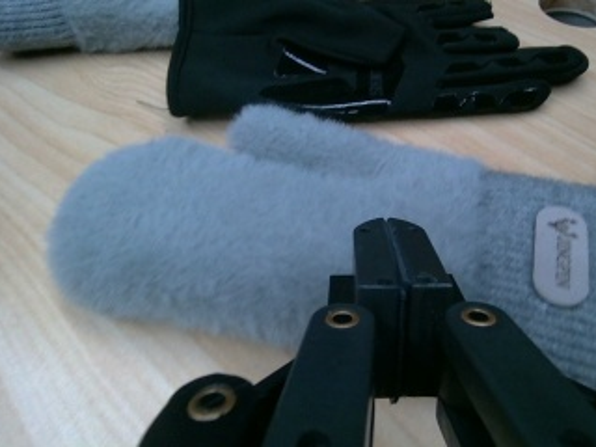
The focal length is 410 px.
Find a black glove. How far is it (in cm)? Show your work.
Location: (339, 58)
Endpoints: (172, 59), (585, 59)
Size in the image = 585 - 172 = 413 px
True size: about 21.7 cm
Distance = focal length * true size / size in the image = 410 * 21.7 / 413 = 21.5 cm
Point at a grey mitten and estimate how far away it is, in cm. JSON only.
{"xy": [202, 231], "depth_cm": 14.5}
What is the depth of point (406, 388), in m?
0.079
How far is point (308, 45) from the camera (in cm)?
21.4
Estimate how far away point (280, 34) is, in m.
0.216
